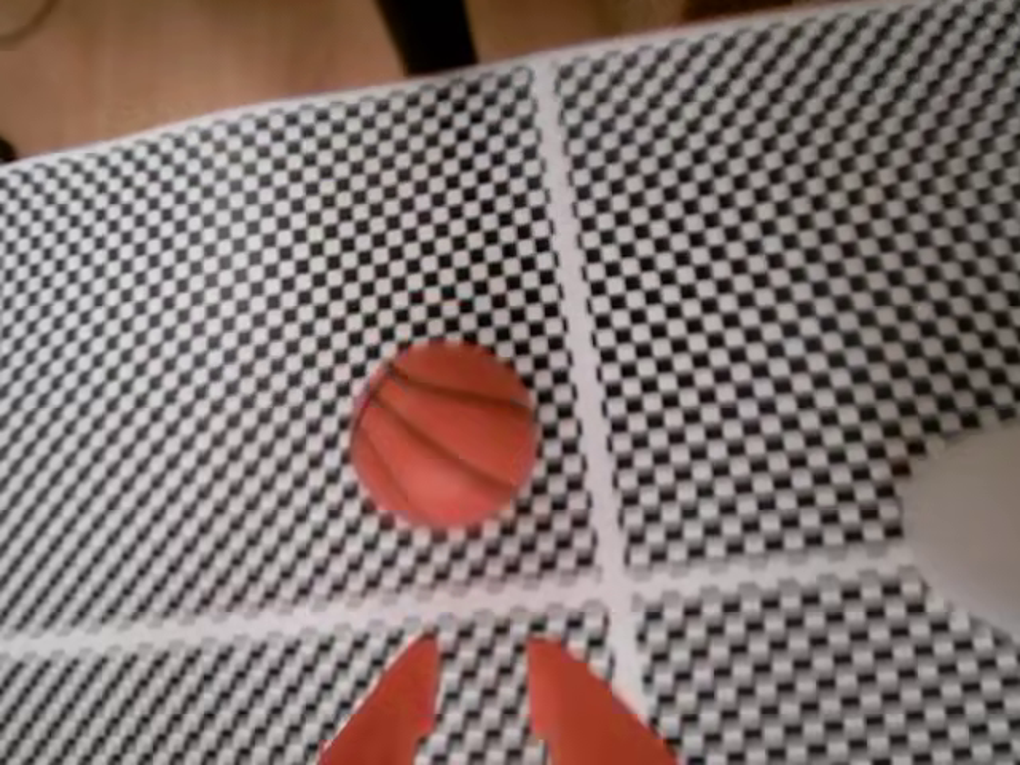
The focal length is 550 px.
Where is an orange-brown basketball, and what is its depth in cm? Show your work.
Location: (443, 434)
Edges: (351, 435), (536, 435)
Size in pixels = 536 - 351 = 185 px
Actual size ~ 5.4 cm
Distance from the camera = focal length * actual size / size in pixels = 550 * 5.4 / 185 = 16.1 cm
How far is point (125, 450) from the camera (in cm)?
22.0
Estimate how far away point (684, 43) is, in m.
0.224
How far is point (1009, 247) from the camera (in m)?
0.197
